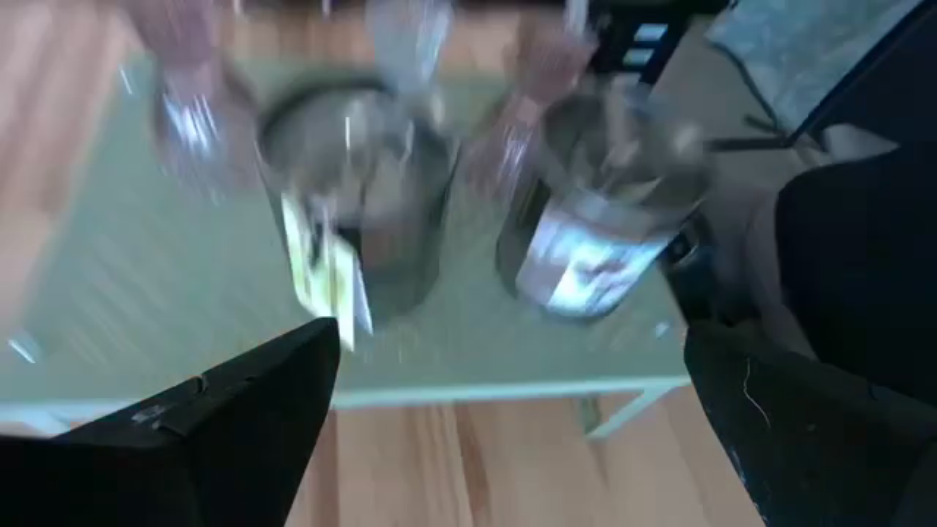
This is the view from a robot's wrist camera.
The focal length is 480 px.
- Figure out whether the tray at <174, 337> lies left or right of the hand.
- left
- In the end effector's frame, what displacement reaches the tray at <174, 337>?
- 14.1 cm to the left, then 4.3 cm down, then 8.6 cm forward
